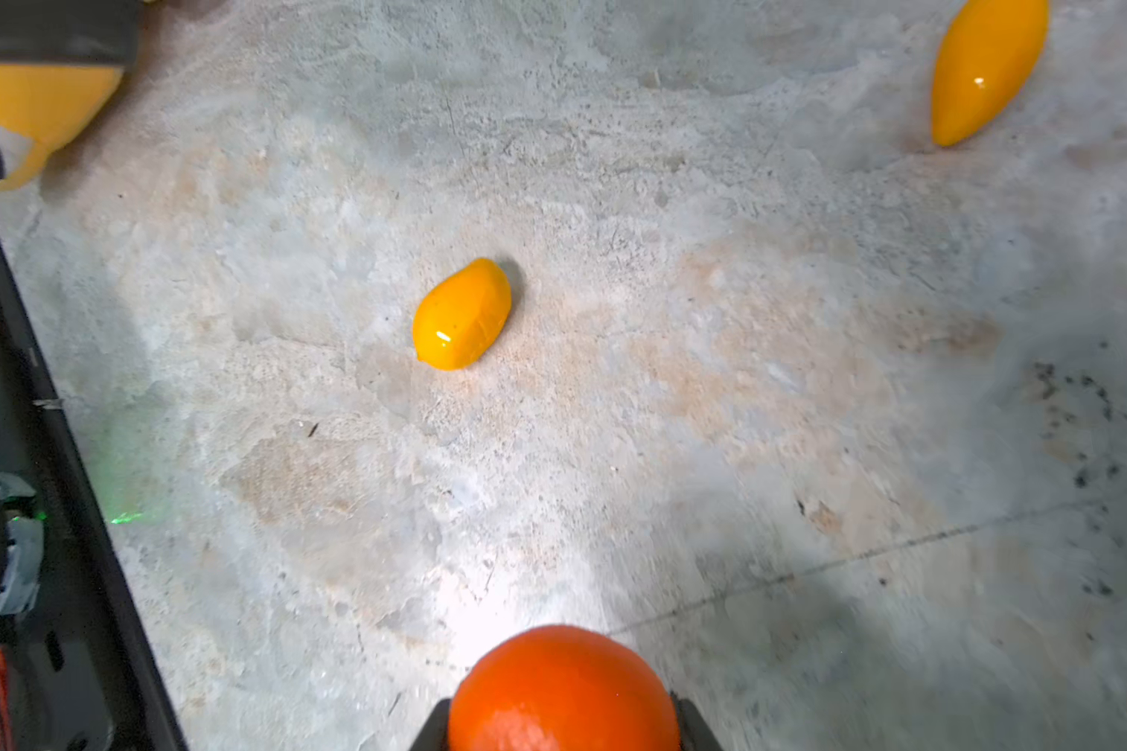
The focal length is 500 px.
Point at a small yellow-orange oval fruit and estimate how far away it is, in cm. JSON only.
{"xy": [461, 318], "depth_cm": 16.3}
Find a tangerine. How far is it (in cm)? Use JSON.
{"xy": [565, 736], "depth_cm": 7.3}
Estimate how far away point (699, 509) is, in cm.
15.3
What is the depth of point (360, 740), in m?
0.168
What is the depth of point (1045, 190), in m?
0.144
